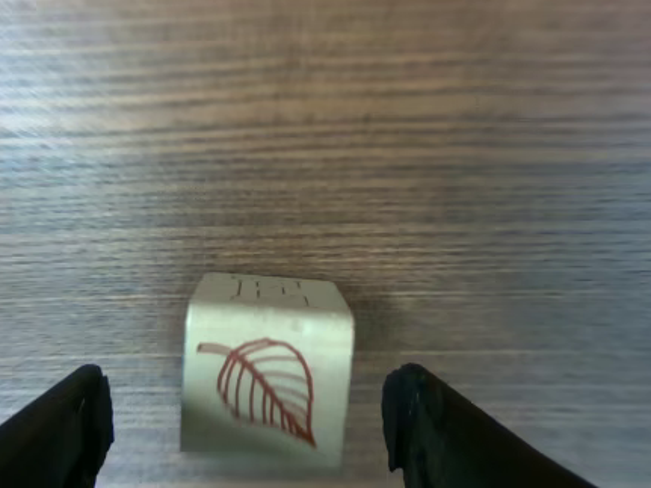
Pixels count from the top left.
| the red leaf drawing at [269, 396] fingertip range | 0.008 m. |
